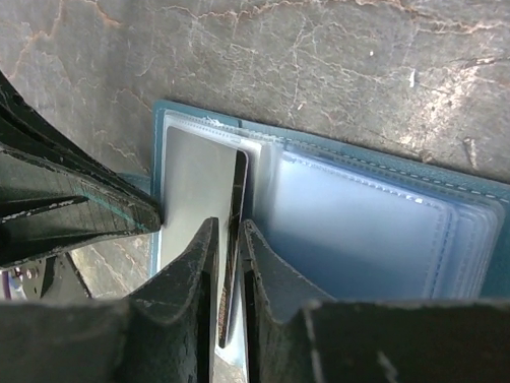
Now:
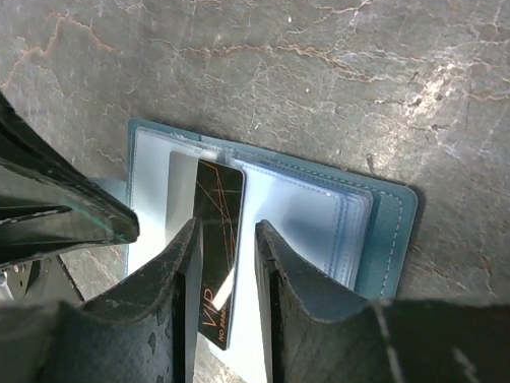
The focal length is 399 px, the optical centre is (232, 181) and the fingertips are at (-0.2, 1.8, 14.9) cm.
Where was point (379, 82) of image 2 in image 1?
[485, 32]
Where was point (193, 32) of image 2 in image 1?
out of view
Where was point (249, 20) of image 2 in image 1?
out of view
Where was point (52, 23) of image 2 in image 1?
[55, 3]
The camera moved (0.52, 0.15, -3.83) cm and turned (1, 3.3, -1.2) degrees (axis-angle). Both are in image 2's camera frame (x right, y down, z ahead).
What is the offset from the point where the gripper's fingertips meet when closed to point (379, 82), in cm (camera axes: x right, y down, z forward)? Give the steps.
Same point in image 1: (485, 32)
Lens distortion: small
Without the rotation = (485, 32) rotated by (-1, -3.3, 1.2) degrees = (455, 50)
Parallax in x = 455 - 379 = 76 px
Pixels from centre = 455 - 232 = 223 px
Depth = (focal length × move right - pixels from centre × move ahead) / parallax = (399 × 0.52 - 223 × (-3.83)) / 76 = (207.48 - (-854.09)) / 76 = 1061.57 / 76 = 14.0 cm
Right of the camera = (x - centre x) × depth / focal length = (379 - 232) × 14.0 / 399 = 5.2 cm
Down from the camera = (y - centre y) × depth / focal length = (82 - 181) × 14.0 / 399 = -3.5 cm
From the fingertips = (right, down, depth) - fingertips = (5.2, -3.5, 14.0) - (-0.2, 1.8, 14.9) = (5.4, -5.3, -0.9) cm
Would closing now pinch that exact spot? no
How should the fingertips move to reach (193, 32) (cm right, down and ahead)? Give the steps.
Same point in image 1: out of view, so can't triangulate
Depth by eye ≈ 19.5 cm
Right of the camera = (x - centre x) × depth / focal length = (193 - 232) × 19.5 / 399 = -1.9 cm
Down from the camera = (y - centre y) × depth / focal length = (32 - 181) × 19.5 / 399 = -7.3 cm
From the fingertips = (right, down, depth) - fingertips = (-1.9, -7.3, 19.5) - (-0.2, 1.8, 14.9) = (-1.7, -9.1, 4.6) cm
Would closing now pinch that exact spot? no
